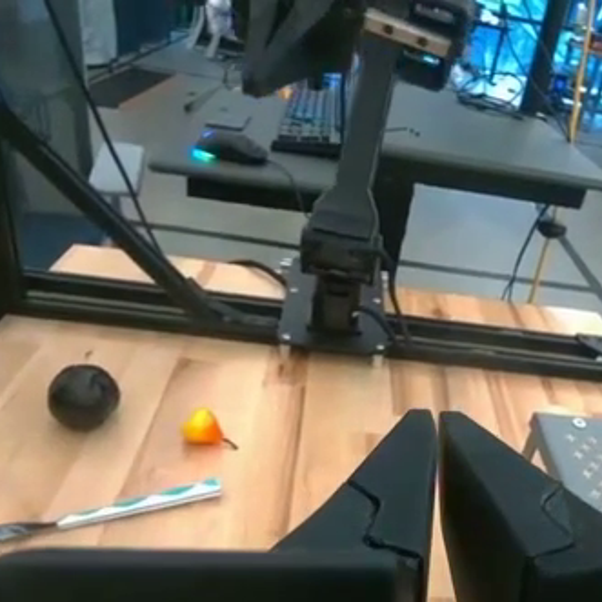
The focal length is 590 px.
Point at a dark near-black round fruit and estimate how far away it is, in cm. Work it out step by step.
Position in the image: (86, 390)
Endpoints: (59, 373), (105, 419)
Apparent span = √((105 - 59)² + (419 - 373)²) = 65 px
Physical span ≈ 5.6 cm
Depth = focal length · physical span / apparent span = 590 · 5.6 / 65 = 50.8 cm
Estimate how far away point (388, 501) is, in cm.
6.9
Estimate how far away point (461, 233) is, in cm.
343.3
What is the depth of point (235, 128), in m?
1.135
